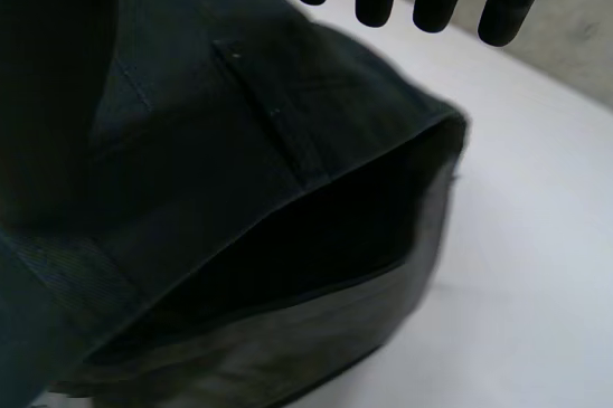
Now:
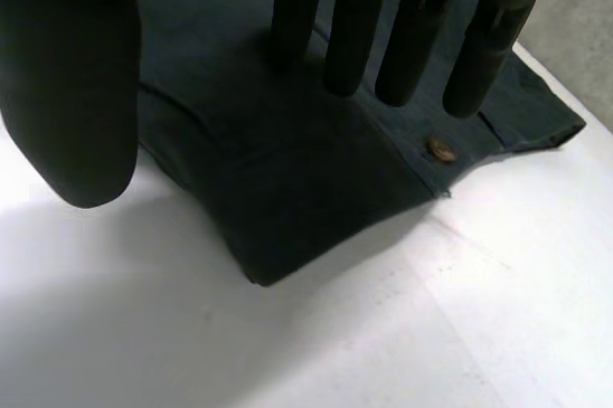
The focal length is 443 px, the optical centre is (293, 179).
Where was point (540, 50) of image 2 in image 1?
[465, 22]
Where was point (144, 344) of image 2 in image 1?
out of view
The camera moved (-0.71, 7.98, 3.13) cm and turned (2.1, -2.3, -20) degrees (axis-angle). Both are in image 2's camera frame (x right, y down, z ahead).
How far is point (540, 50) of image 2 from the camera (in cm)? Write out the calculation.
In image 1: (465, 22)
Lens distortion: small
Corrected for the turn = (465, 22) rotated by (-2.1, 2.3, 20) degrees = (525, 109)
Disparity in y = 109 - 50 = 59 px
Pixels from centre = 109 - 179 = -70 px
Depth = (focal length * move down - pixels from centre * move ahead) / disparity = (443 * 7.98 - (-70) * 3.13) / 59 = (3535.14 - (-219.1)) / 59 = 3754.24 / 59 = 63.6 cm
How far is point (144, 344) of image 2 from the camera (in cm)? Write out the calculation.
In image 1: out of view, so can't triangulate
Depth: about 23.7 cm
